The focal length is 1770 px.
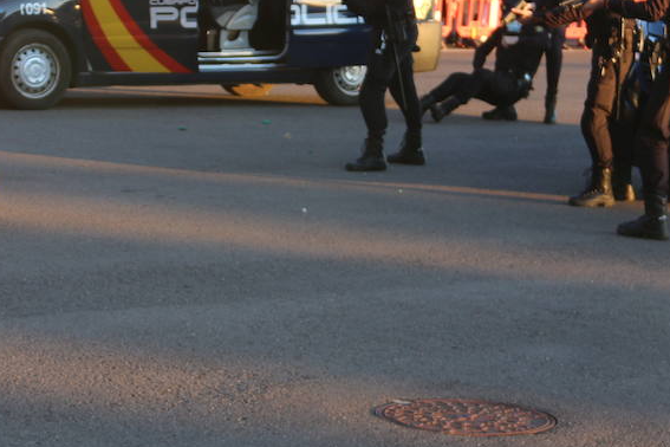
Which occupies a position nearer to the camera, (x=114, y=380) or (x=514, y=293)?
(x=114, y=380)

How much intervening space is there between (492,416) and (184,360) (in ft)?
4.49

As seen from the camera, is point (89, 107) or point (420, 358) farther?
point (89, 107)

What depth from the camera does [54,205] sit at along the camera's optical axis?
1112 cm

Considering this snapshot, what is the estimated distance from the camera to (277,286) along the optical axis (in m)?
8.71

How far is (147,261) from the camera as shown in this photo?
9.24 m

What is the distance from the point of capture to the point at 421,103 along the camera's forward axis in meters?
15.1

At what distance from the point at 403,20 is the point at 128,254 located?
4539 millimetres

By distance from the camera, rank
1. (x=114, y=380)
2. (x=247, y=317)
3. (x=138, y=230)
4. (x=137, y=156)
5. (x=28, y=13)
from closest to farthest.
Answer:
(x=114, y=380) < (x=247, y=317) < (x=138, y=230) < (x=137, y=156) < (x=28, y=13)

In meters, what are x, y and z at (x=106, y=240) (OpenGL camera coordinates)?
(-1.27, -0.10, -9.85)

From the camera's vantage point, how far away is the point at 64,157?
532 inches

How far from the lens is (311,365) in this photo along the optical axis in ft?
23.2

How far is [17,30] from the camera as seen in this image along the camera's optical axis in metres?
16.4

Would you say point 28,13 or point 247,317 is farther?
point 28,13

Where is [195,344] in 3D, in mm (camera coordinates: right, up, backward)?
(-578, -501, -7366)

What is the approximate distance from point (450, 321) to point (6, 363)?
211 cm

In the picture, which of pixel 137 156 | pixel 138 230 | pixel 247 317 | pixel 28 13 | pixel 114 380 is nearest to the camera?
pixel 114 380

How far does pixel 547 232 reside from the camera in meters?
10.7

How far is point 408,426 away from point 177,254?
349 cm

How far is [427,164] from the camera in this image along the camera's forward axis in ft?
45.4

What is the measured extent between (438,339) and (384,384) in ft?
2.86

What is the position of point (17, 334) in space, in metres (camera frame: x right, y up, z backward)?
(-1.34, -0.46, -7.44)

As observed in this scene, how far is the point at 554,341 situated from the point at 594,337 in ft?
0.69
